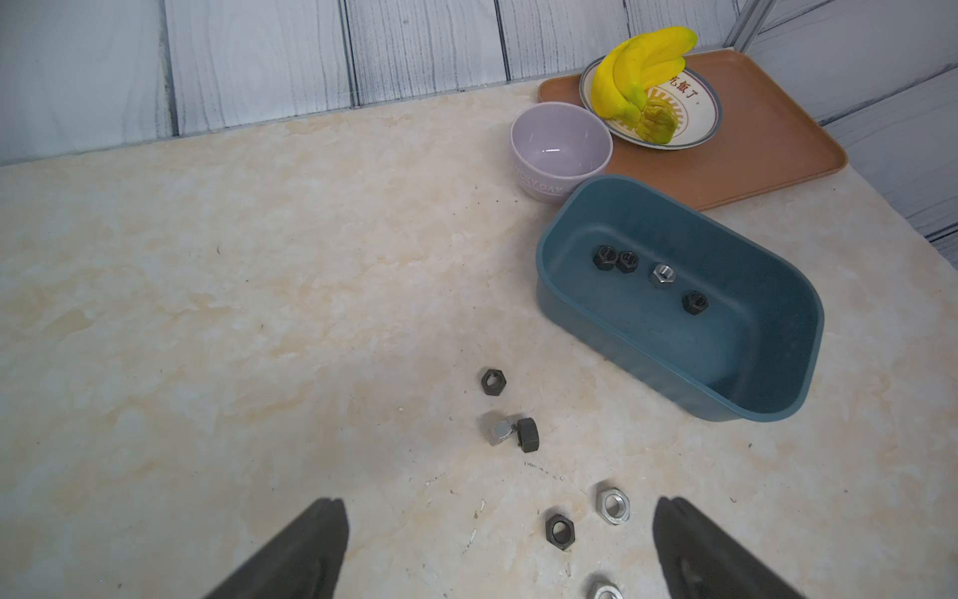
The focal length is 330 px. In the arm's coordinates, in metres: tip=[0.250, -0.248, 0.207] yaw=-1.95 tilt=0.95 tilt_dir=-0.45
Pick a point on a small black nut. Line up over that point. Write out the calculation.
Small black nut: pixel (494, 379)
Spot straight below the gripper: (466, 503)
Gap right in the image ≈ 0.023 m
Gap up in the image ≈ 0.094 m
Image right, in the arm's axes = (cos(yaw), sin(yaw)) = (cos(-1.95), sin(-1.95)) = (-0.370, -0.929)
Image up, in the arm's axes = (-sin(yaw), cos(yaw)) = (0.929, -0.370)
Move = gap right * image right + gap up * image up = 0.023 * (-0.370, -0.929) + 0.094 * (0.929, -0.370) = (0.079, -0.056) m
Goal = tip + move = (0.250, -0.248) + (0.079, -0.056) = (0.329, -0.304) m
Length of the move = sqrt(0.079^2 + (-0.056)^2) = 0.097 m
Lined up to begin with (within 0.02 m)? 0.097 >= 0.02, so no
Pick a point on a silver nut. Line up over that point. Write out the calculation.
Silver nut: pixel (613, 502)
Spot straight below the gripper: (466, 503)
Gap right in the image ≈ 0.120 m
Gap up in the image ≈ 0.001 m
Image right, in the arm's axes = (cos(yaw), sin(yaw)) = (cos(-1.95), sin(-1.95)) = (-0.370, -0.929)
Image up, in the arm's axes = (-sin(yaw), cos(yaw)) = (0.929, -0.370)
Move = gap right * image right + gap up * image up = 0.120 * (-0.370, -0.929) + 0.001 * (0.929, -0.370) = (-0.043, -0.112) m
Goal = tip + move = (0.250, -0.248) + (-0.043, -0.112) = (0.207, -0.360) m
Length of the move = sqrt((-0.043)^2 + (-0.112)^2) = 0.120 m
Lined up to begin with (within 0.02 m)? 0.120 >= 0.02, so no
